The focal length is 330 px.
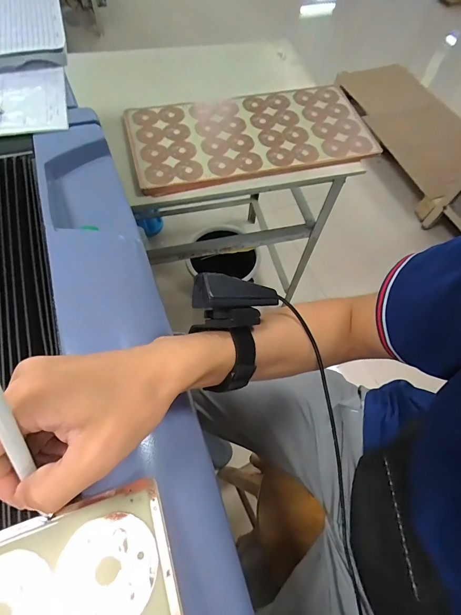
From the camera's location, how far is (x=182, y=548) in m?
0.209

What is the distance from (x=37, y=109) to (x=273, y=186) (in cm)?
42.7

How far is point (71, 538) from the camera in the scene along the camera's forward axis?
7.89 inches

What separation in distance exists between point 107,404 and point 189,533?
111 mm

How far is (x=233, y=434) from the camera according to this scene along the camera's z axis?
0.488 m

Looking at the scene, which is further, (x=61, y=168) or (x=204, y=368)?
(x=61, y=168)

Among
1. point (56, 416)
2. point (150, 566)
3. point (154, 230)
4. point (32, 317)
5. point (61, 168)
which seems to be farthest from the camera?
point (154, 230)

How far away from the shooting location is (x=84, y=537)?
0.201 meters

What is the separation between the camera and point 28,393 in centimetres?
17.2

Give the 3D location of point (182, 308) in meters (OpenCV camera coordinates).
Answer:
(-0.230, 0.006, 1.550)

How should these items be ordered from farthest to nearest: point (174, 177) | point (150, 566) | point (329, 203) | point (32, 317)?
point (329, 203) > point (174, 177) > point (32, 317) > point (150, 566)

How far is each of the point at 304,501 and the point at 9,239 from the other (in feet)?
1.778

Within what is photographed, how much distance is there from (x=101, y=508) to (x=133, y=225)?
0.911ft

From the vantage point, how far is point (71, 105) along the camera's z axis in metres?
0.392

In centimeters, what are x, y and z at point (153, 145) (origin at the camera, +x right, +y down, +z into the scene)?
(-15.8, -33.1, 66.6)

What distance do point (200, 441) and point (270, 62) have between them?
974 mm

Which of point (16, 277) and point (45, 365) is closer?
point (45, 365)

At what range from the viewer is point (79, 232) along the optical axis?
12.71 inches

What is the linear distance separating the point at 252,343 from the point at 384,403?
0.950 ft

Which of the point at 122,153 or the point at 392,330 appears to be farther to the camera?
the point at 122,153

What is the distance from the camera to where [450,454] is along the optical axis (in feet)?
0.813

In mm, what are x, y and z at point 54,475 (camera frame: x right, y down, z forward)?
(-91, 87, 169)

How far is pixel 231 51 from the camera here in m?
0.871
